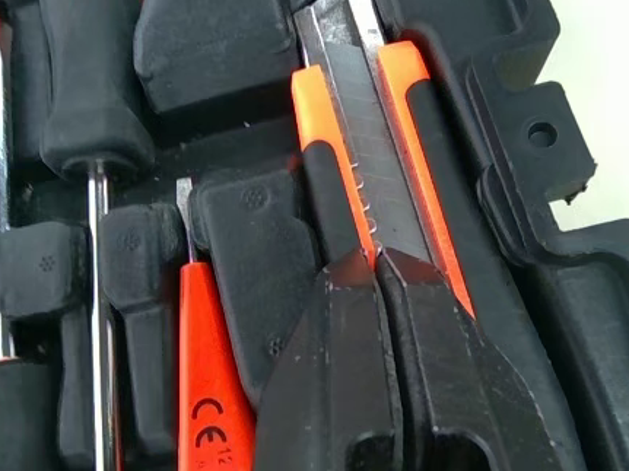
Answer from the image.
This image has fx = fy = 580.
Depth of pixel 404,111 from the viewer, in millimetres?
Close to 114 mm.
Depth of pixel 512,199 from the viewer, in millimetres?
Close to 101 mm.
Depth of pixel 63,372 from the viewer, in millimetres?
Close to 114 mm.
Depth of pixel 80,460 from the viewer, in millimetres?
Close to 109 mm.
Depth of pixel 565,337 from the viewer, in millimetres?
Close to 96 mm.
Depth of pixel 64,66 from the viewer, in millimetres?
Close to 130 mm.
